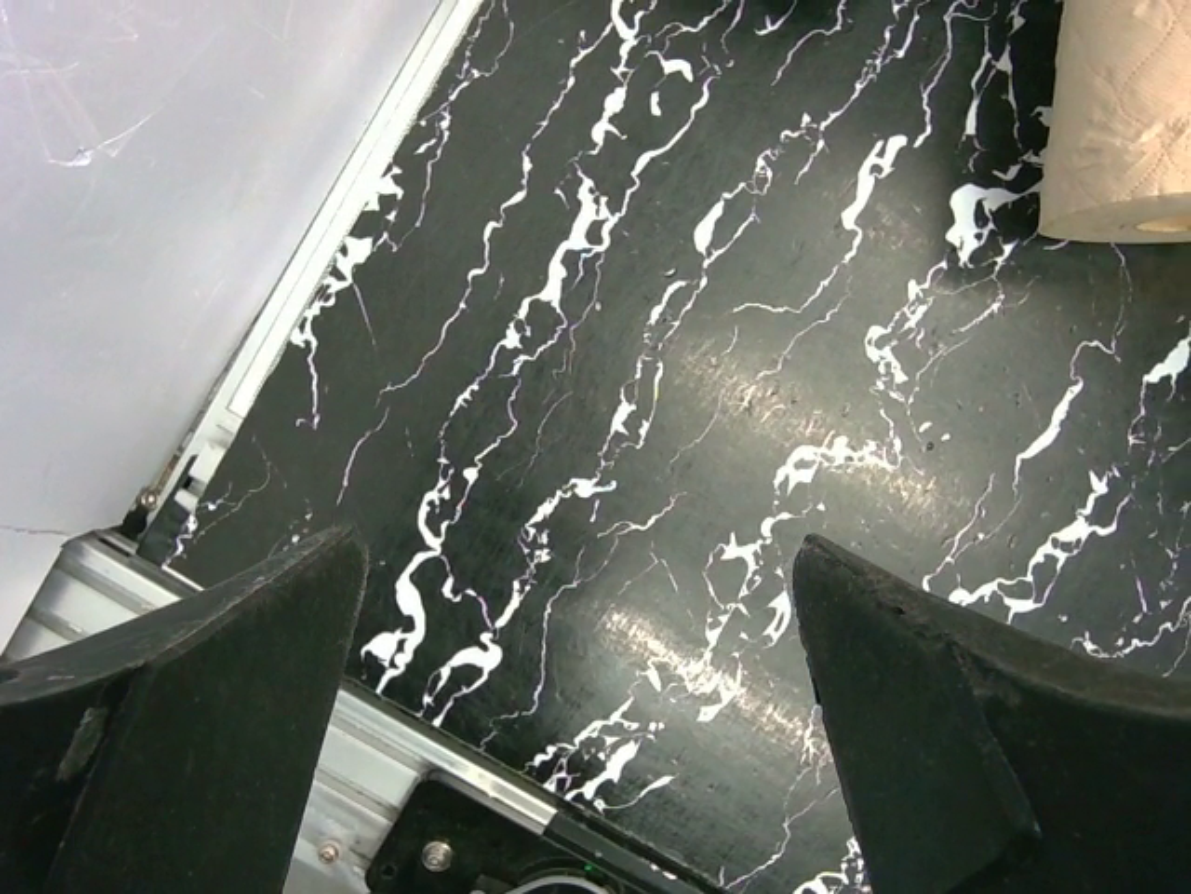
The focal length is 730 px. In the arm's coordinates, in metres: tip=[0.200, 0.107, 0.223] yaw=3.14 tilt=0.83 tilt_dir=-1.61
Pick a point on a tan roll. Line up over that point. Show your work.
Tan roll: pixel (1119, 149)
Where the gripper would land: (564, 473)
Offset right in the image ≈ 0.216 m
Offset up in the image ≈ 0.132 m
Image right, in the arm's axes = (cos(yaw), sin(yaw)) = (cos(3.14), sin(3.14)) = (-1.000, 0.002)
Image up, in the arm's axes = (-sin(yaw), cos(yaw)) = (-0.002, -1.000)
Move = offset right × image right + offset up × image up = 0.216 × (-1.000, 0.002) + 0.132 × (-0.002, -1.000) = (-0.216, -0.132) m
Goal = tip + move = (0.200, 0.107) + (-0.216, -0.132) = (-0.016, -0.025) m
Distance to move = √((-0.216)² + (-0.132)²) = 0.253 m
Lined up before the move (within 0.02 m)? 0.253 ≥ 0.02, so no
